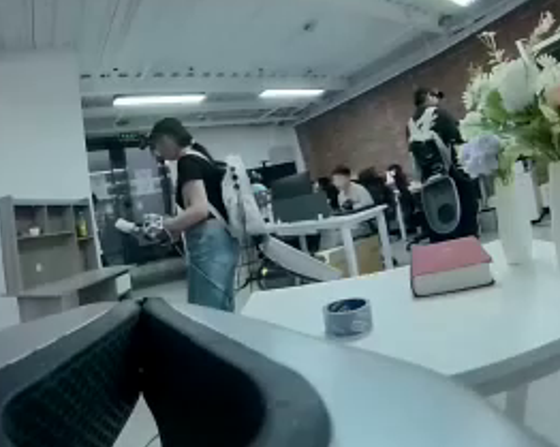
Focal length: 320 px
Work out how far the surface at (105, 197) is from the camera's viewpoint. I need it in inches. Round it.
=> around 161 inches
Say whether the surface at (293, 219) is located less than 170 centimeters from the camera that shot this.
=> no
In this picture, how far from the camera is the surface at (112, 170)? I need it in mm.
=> around 4183 millimeters
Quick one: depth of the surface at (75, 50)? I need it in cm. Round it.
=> around 241 centimeters
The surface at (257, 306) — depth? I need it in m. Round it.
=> around 0.93 meters
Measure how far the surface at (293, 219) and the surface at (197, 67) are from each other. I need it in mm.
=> around 2238 millimeters
